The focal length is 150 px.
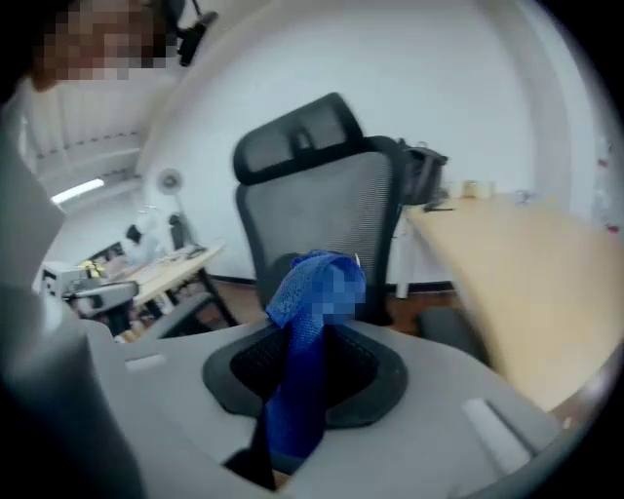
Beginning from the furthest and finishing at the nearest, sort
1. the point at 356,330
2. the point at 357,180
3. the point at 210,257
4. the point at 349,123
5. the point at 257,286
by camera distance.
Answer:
the point at 210,257 → the point at 257,286 → the point at 357,180 → the point at 349,123 → the point at 356,330

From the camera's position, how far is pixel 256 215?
0.414m

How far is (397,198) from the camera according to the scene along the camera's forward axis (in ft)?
0.937

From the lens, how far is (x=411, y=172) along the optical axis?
1.740 ft

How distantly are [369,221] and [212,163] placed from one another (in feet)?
4.420

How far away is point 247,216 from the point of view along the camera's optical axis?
1.395 ft

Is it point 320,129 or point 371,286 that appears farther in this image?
point 371,286

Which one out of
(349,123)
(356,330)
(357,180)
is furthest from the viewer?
(357,180)

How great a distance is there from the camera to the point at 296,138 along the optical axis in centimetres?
28.6

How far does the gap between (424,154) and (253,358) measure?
765mm

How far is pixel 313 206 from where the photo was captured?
35.4cm

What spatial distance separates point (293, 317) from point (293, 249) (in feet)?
1.060

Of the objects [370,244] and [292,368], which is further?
[370,244]

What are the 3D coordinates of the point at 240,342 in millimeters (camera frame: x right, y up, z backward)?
(-37, -48, -62)

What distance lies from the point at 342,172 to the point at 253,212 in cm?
27.2

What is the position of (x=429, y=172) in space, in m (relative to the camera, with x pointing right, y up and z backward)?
(0.482, 0.315, -0.480)

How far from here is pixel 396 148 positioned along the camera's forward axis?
25.0 centimetres

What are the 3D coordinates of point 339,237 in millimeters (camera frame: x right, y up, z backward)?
(64, 25, -358)

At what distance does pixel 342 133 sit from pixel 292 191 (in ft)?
0.581

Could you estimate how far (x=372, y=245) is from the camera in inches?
13.05

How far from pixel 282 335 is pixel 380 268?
0.311 metres

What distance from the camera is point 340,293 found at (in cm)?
9.9

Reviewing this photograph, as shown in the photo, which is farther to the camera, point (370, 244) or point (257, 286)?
point (257, 286)
